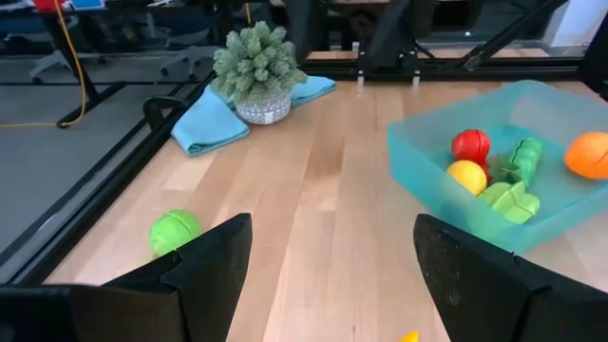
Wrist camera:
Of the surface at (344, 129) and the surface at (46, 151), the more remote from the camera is the surface at (46, 151).
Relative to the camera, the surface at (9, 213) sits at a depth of 1585 mm.
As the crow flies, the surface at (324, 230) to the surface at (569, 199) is 281 mm.
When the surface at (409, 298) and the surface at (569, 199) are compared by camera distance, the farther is the surface at (569, 199).
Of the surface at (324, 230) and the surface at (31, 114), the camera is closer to the surface at (324, 230).
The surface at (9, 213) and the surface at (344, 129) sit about 1965 mm from each other.
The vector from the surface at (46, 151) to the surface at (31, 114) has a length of 755 mm.
